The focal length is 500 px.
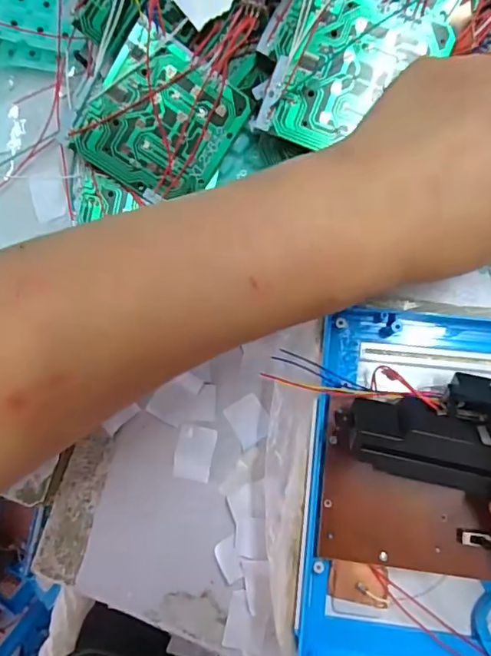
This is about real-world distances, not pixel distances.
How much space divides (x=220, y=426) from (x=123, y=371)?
12.0 centimetres

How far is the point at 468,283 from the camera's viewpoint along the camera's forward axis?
0.880ft

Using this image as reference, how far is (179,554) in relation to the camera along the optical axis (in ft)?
0.894

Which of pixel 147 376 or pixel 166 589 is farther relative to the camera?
pixel 166 589

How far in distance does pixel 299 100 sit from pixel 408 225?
0.362ft

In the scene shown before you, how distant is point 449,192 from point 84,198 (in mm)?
182

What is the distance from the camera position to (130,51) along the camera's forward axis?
0.243 metres

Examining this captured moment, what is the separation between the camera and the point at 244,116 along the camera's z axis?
0.865 feet

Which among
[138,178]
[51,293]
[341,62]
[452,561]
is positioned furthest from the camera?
[138,178]

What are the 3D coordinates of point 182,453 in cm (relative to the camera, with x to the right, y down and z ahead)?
(-3.4, 6.8, 27.3)

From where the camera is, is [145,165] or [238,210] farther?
[145,165]

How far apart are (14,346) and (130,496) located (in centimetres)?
15.3

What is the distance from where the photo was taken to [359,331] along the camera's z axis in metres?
0.241

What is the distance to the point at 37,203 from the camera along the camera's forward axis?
28.5 cm

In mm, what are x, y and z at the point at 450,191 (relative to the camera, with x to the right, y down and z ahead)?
(68, -45, 168)

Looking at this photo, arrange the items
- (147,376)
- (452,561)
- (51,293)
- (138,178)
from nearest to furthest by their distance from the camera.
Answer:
(51,293) < (147,376) < (452,561) < (138,178)

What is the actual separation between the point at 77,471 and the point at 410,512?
176 millimetres

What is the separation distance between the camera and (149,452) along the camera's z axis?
277mm

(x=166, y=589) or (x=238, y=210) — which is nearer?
(x=238, y=210)

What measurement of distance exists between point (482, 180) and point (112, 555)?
0.254 meters

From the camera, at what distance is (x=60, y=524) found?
279 millimetres

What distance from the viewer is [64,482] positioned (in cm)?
28.1

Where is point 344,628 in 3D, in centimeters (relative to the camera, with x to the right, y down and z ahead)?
(4.4, 13.5, 22.7)
